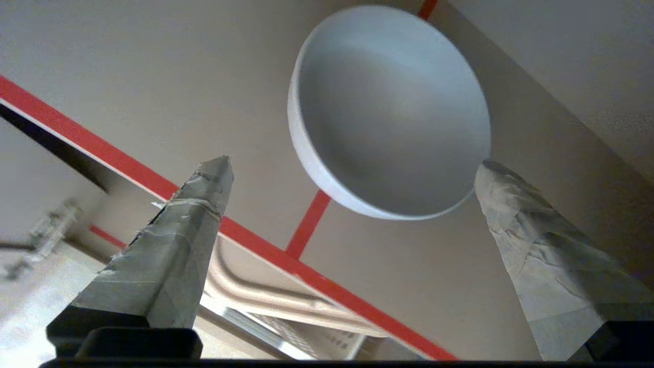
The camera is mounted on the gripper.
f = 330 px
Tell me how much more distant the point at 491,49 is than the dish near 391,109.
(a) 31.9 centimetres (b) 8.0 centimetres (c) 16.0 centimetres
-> b
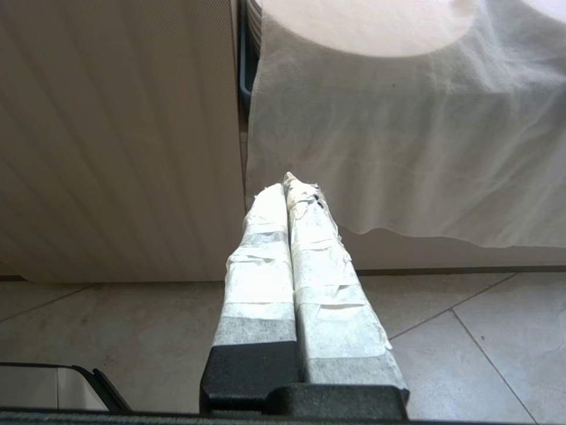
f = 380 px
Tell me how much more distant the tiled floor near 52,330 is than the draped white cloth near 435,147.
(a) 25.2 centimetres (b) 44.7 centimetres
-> a
